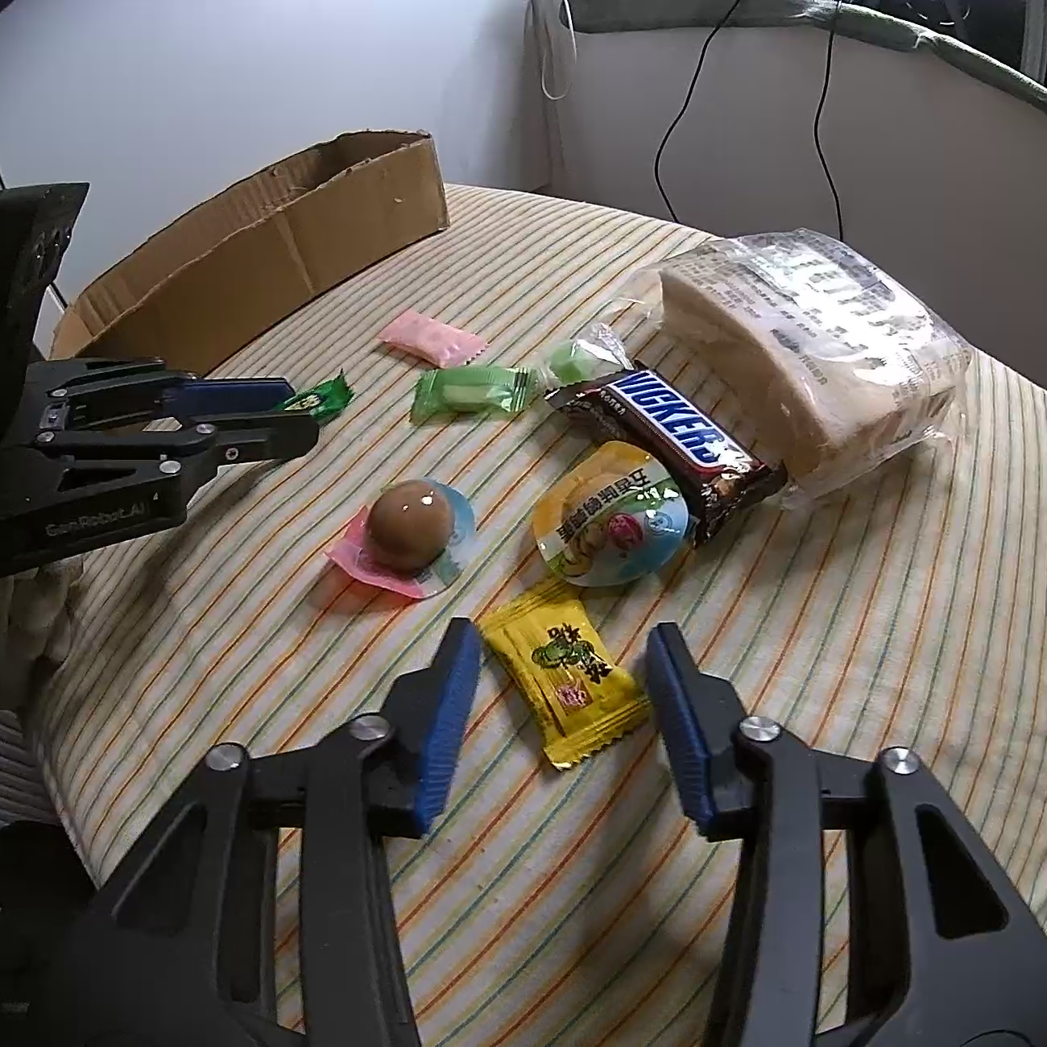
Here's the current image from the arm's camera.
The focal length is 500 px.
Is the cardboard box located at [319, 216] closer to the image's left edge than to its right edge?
Yes.
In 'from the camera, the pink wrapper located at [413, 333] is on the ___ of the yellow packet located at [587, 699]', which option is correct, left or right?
Left.
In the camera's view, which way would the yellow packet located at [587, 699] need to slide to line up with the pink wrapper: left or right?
Left.
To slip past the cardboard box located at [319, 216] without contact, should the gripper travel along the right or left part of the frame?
Right.
